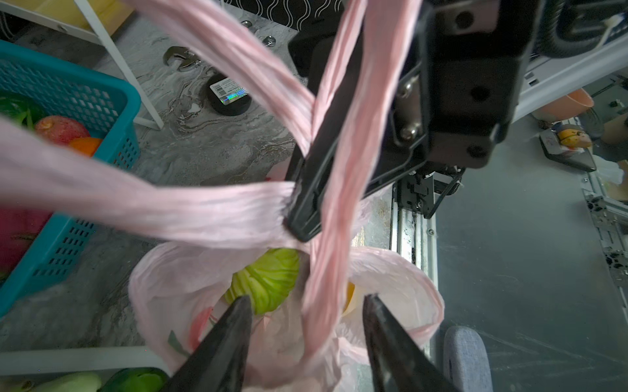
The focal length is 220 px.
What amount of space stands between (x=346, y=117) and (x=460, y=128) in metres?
0.059

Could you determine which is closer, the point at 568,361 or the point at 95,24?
the point at 95,24

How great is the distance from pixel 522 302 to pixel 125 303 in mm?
634

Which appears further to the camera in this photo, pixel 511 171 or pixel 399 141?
pixel 511 171

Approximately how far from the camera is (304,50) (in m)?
0.117

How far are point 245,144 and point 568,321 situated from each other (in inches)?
26.11

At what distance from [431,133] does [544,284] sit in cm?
54.4

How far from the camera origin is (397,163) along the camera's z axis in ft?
0.353

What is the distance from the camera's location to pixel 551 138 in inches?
21.31

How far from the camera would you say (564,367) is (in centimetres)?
37.0

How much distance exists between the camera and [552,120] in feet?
1.905

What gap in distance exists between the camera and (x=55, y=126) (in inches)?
11.26

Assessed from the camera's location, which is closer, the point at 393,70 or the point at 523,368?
the point at 393,70

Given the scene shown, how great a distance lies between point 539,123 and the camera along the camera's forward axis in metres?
0.604

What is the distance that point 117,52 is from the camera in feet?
0.812

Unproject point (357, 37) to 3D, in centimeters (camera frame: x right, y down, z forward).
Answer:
(1.9, -5.3, 8.5)

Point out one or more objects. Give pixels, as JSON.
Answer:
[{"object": "crossing strand", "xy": [326, 271]}]

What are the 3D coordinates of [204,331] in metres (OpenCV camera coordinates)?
(-0.068, 0.091, 0.144)
